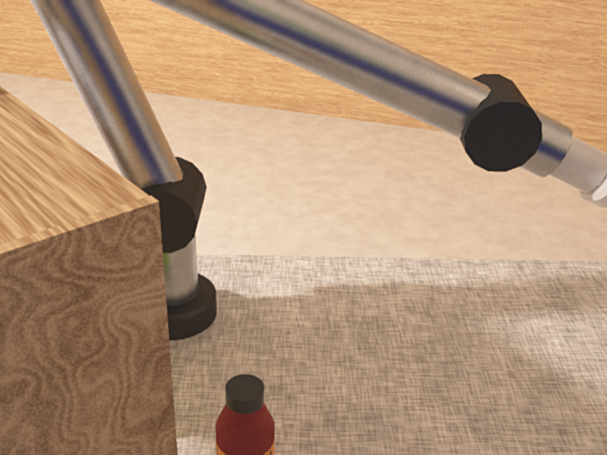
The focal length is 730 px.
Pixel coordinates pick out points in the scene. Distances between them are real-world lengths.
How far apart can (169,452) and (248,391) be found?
0.074 meters

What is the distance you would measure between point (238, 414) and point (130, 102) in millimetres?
315

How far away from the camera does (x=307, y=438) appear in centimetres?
68.9

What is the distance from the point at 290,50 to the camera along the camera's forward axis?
0.668m

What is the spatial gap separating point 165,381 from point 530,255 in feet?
6.854

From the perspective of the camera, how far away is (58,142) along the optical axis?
48.8 cm

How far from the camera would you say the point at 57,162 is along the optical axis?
0.461 metres

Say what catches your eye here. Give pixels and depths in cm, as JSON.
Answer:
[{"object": "bottle", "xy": [245, 419], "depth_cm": 55.4}]

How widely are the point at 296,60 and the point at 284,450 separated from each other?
36.1 centimetres

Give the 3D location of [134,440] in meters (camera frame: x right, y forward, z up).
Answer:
(-0.114, 0.490, -0.144)

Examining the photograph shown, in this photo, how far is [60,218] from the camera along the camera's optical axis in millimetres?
401

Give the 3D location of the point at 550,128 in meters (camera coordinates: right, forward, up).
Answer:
(0.240, 0.722, 0.096)

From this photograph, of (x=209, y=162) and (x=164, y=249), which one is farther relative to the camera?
(x=209, y=162)

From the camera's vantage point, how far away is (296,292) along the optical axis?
0.890 m

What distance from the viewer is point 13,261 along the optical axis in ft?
1.227

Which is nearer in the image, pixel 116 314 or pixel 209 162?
pixel 116 314

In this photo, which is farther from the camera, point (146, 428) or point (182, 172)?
point (182, 172)

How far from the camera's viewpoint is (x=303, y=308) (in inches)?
34.00
